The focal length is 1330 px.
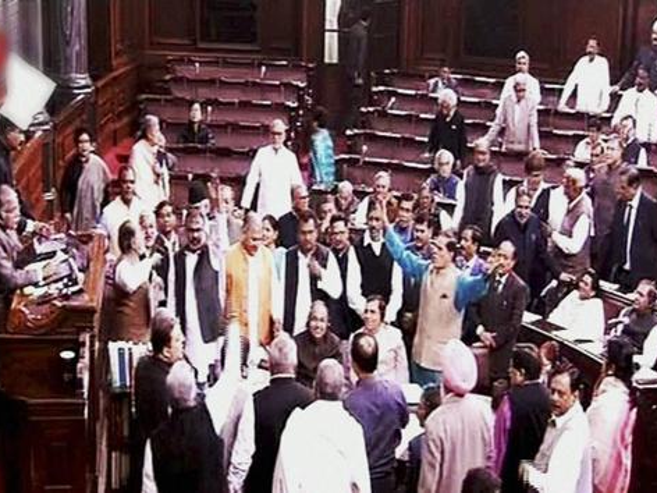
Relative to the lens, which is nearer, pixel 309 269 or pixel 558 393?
pixel 558 393

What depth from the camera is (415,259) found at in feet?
25.0

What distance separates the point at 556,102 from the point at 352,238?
21.8 feet

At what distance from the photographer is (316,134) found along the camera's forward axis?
10.7 m

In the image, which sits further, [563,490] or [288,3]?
[288,3]

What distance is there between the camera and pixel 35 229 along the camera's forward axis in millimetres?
6158

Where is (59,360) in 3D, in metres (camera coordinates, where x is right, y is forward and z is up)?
(-1.00, 4.92, -0.42)

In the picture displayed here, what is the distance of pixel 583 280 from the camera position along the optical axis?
740 centimetres

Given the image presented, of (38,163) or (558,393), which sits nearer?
(558,393)

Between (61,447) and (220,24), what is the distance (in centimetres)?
1161

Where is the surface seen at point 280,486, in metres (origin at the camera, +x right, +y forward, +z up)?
(-0.19, 5.20, -0.94)

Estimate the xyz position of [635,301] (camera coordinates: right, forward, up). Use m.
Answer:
(1.61, 7.00, -0.29)

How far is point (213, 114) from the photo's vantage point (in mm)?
13298

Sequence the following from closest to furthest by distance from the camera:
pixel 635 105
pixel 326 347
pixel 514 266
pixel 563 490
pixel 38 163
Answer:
pixel 563 490, pixel 326 347, pixel 514 266, pixel 38 163, pixel 635 105

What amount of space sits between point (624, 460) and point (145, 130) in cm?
469

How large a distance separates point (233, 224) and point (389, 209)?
38.6 inches

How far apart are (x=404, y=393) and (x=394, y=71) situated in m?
9.79

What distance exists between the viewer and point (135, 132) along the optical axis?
14574 millimetres

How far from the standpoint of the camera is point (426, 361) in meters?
7.32

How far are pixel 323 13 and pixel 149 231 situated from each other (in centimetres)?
910

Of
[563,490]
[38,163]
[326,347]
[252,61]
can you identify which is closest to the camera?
[563,490]

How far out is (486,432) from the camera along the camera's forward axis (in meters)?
5.43

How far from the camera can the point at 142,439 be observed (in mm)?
5708
